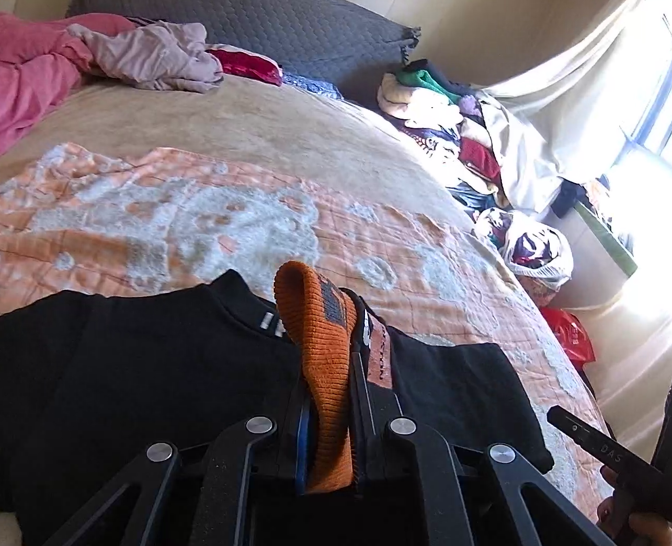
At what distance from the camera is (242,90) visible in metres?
1.009

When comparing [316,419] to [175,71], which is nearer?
[316,419]

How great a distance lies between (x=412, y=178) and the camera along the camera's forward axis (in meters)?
0.849

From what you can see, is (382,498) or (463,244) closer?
(382,498)

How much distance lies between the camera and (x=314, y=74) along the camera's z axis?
5.214 ft

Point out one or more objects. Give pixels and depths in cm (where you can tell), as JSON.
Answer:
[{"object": "orange sleeve cuff", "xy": [325, 351], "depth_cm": 10.2}, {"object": "crumpled mauve garment", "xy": [152, 56], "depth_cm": 65.8}, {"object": "grey headboard", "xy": [251, 11]}, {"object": "small black shirt", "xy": [131, 372], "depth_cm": 17.9}]

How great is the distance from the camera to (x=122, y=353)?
0.184 m

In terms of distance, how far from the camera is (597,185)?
4.814 ft

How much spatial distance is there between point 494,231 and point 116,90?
1617mm

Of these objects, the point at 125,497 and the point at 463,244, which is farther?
the point at 463,244

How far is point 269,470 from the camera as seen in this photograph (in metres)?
0.062

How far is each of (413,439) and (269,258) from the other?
0.303 m

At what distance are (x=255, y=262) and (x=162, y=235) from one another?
0.105 metres

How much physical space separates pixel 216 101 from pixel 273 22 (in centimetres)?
105.9

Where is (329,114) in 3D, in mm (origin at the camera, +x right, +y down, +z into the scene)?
(-21, -605, 1123)

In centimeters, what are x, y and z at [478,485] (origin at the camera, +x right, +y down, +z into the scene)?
(3.5, 5.1, 6.0)

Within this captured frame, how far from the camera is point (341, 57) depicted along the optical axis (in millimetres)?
1561

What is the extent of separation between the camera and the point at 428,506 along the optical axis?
0.048 m
